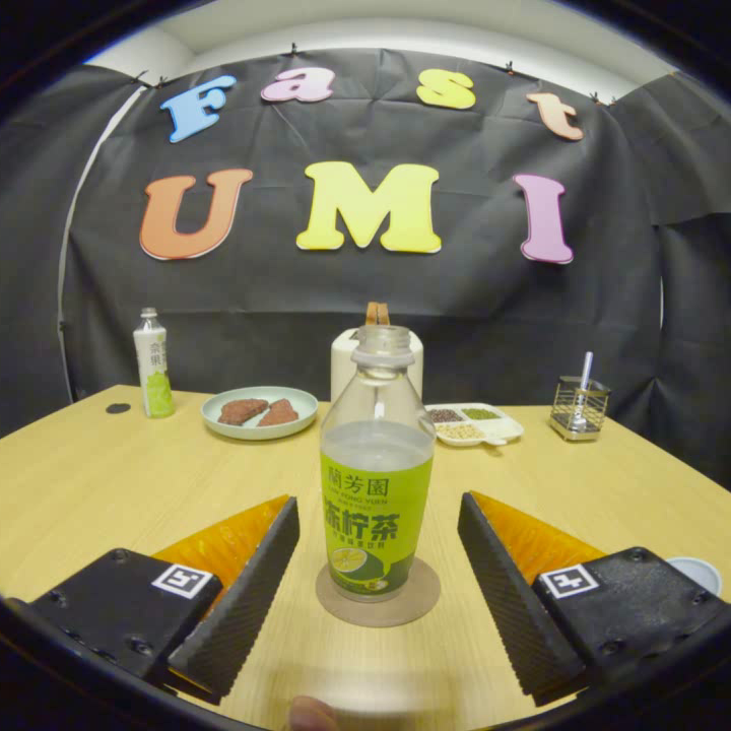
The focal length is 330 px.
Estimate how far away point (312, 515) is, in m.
0.281
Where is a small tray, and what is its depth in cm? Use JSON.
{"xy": [503, 429], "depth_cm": 48.0}
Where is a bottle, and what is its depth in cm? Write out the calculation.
Pixel: (377, 429)
Endpoints: (321, 456), (429, 469)
Size in pixels = √((429 − 321)² + (469 − 456)²) = 109 px
True size ≈ 5.4 cm
Distance from the camera = focal length × true size / size in pixels = 330 × 5.4 / 109 = 16.3 cm
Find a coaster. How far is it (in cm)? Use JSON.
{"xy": [390, 612], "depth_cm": 16.2}
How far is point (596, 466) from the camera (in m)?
0.362
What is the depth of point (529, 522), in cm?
10.7
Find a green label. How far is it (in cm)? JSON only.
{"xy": [372, 501], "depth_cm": 14.8}
